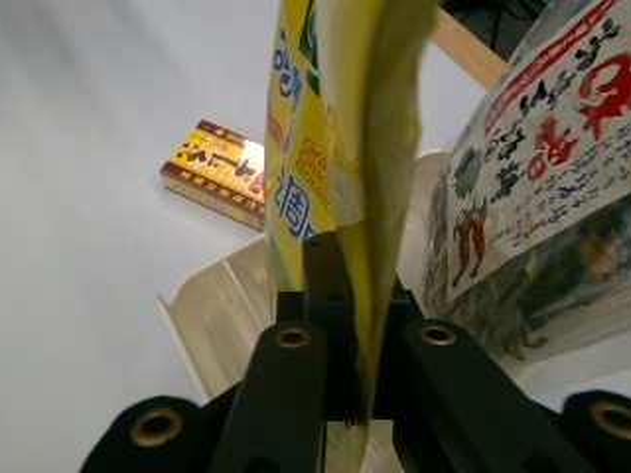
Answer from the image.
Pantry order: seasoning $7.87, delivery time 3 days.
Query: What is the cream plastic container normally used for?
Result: Holding or storing small items
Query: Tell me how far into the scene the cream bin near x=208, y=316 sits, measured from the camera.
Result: 271 mm
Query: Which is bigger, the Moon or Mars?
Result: Mars is bigger than the Moon.
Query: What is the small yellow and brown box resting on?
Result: The small box is resting on the white table.
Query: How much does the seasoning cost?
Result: The seasoning costs $7.87.
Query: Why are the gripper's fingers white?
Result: The gripper's fingers are actually black, not white.
